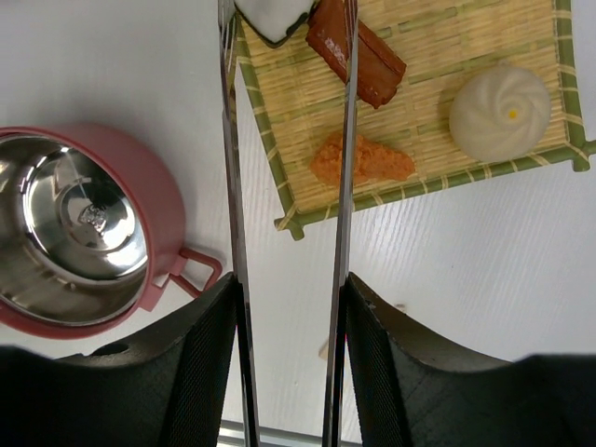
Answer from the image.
Question: I'm trying to figure out if the cream bun at pixel (500, 112) or point (301, 384) is closer to the camera. Which?
Answer: The cream bun at pixel (500, 112)

Question: Give me the direct distance from the black-and-white roll at pixel (275, 17) to the cream bun at pixel (500, 112). Give it in centimetres. Roughly is fine.
Answer: 15 centimeters

Question: Range to the brown-red sausage at pixel (372, 65) in centimetres? Roughly is fine.
Answer: 23 centimeters

Question: How much further away from here is point (525, 271) than the black-and-white roll at pixel (275, 17) in centimetres? Roughly is fine.
Answer: 8 centimeters

Question: Less than 13 centimeters from the camera: is that where the pink bowl at pixel (163, 214) is? Reply YES or NO.
Answer: NO

Question: Q: distance between the yellow mat at pixel (438, 47) and point (68, 22) in centimetres? Roughly is fine.
Answer: 25 centimeters

Question: By what amount is point (78, 301) deeper than point (577, 21) in centimetres? Roughly is fine.
Answer: 4 centimeters

